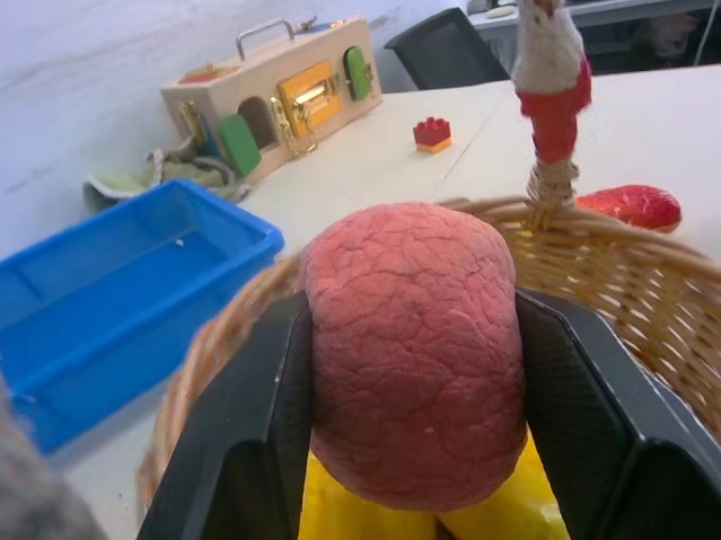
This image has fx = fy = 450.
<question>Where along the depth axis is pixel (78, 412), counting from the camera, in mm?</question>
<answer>Pixel (78, 412) sits about 290 mm away.</answer>
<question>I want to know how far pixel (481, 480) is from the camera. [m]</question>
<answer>Somewhere near 0.083 m.</answer>
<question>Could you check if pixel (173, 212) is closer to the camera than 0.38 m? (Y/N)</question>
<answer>N</answer>
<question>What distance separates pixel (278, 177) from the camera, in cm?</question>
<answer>Around 60.1 cm.</answer>
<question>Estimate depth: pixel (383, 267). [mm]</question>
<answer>Estimated at 85 mm.</answer>
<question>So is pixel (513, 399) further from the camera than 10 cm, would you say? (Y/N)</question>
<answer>N</answer>
